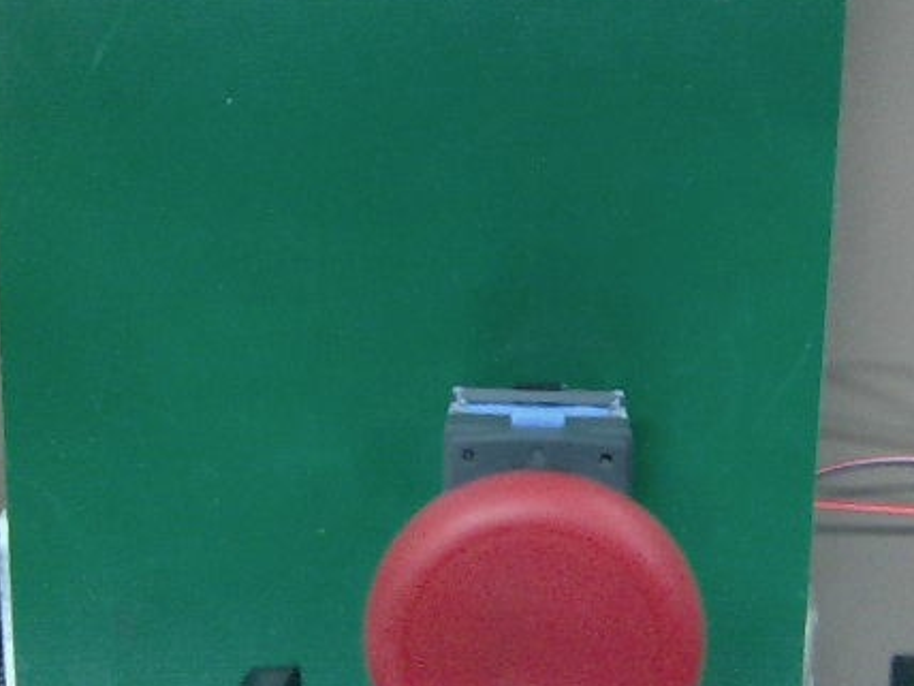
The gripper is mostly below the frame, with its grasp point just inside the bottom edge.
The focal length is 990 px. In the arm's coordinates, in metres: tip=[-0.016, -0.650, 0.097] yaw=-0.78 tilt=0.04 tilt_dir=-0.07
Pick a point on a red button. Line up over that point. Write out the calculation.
Red button: pixel (539, 631)
Going straight down, the gripper lands at: (590, 684)
Offset right in the image ~ -0.008 m
Offset up in the image ~ 0.018 m
Image right, in the arm's axes = (cos(yaw), sin(yaw)) = (cos(-0.78), sin(-0.78)) = (0.711, -0.703)
Image up, in the arm's axes = (-sin(yaw), cos(yaw)) = (0.703, 0.711)
Move = offset right * image right + offset up * image up = -0.008 * (0.711, -0.703) + 0.018 * (0.703, 0.711) = (0.007, 0.018) m
New position = tip + move = (-0.016, -0.650) + (0.007, 0.018) = (-0.009, -0.632) m
Length of the move = sqrt(0.007**2 + 0.018**2) = 0.019 m
Lined up before moving (within 0.02 m)? 0.019 < 0.02, so yes
